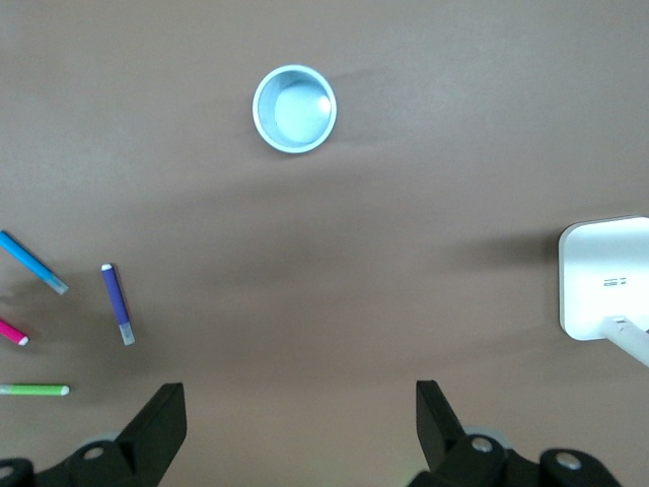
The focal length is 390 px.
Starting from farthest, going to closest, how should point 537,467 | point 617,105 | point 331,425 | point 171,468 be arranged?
point 171,468 → point 331,425 → point 617,105 → point 537,467

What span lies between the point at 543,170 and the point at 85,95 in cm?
61.7

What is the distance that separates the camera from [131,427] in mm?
116

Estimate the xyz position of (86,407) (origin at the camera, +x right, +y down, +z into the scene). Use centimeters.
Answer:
(-41.5, 28.0, 67.1)

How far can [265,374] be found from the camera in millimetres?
625

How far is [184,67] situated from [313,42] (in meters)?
0.17

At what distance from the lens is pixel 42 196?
571 millimetres

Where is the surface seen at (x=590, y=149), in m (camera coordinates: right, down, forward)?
(0.336, -0.121, 0.494)

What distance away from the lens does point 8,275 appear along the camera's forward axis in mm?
611

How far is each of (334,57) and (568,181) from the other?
34.2cm

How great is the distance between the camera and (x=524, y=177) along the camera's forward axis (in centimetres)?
51.0

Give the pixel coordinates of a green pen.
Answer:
(34, 391)

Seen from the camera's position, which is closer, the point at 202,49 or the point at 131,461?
the point at 131,461

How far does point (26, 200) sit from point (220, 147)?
30.9 cm

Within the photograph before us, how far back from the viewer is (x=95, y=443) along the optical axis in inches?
4.18

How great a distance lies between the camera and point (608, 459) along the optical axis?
0.61 m

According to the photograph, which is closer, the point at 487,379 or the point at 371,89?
the point at 371,89

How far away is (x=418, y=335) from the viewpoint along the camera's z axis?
584 mm
